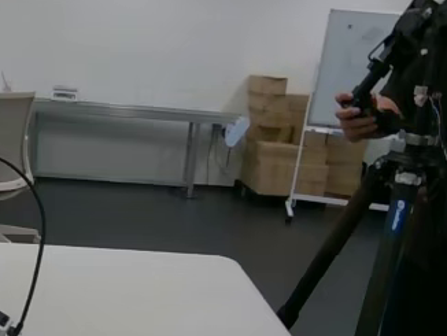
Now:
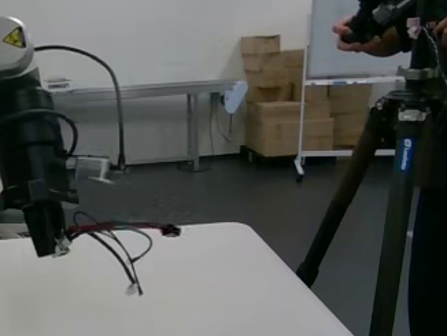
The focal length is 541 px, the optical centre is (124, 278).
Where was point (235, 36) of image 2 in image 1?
[244, 73]
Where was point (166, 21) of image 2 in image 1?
[179, 48]
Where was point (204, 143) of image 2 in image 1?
[201, 172]
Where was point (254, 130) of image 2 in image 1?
[250, 167]
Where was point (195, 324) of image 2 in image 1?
out of view
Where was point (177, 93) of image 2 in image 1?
[180, 120]
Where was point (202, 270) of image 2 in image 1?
[186, 301]
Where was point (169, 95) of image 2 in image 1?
[172, 120]
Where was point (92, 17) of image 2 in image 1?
[108, 33]
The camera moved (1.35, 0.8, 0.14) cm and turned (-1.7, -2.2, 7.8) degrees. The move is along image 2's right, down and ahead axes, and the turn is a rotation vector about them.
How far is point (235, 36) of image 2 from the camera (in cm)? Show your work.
Match in image 1: (244, 73)
Lens distortion: small
Corrected for the turn = (244, 73) rotated by (1.7, 2.2, -7.8) degrees = (237, 36)
Parallax in x = 237 - 235 = 2 px, too small to triangulate
Depth by eye ≈ 461.8 cm
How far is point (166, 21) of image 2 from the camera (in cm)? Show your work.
Match in image 1: (179, 48)
Lens distortion: small
Corrected for the turn = (179, 48) rotated by (1.7, 2.2, -7.8) degrees = (167, 21)
Parallax in x = 167 - 166 = 1 px, too small to triangulate
Depth by eye ≈ 452.6 cm
